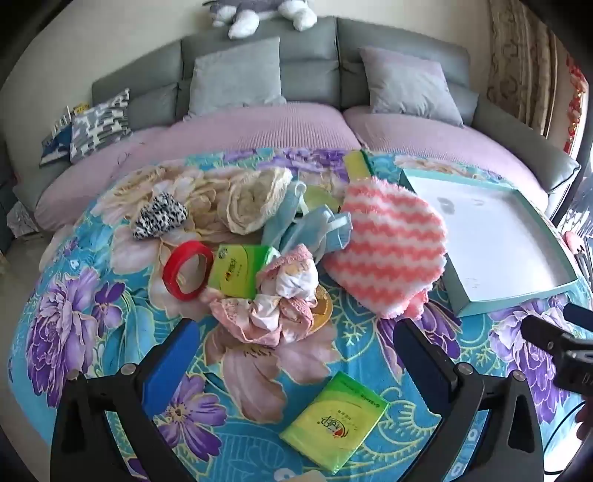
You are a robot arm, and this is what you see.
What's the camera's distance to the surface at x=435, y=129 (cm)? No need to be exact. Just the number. 54
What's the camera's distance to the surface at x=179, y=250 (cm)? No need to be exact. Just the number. 18
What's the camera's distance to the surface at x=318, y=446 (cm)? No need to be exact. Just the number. 10
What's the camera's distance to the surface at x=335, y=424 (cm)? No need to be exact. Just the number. 11
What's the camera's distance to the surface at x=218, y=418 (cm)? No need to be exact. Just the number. 13
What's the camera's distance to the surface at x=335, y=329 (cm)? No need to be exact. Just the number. 18
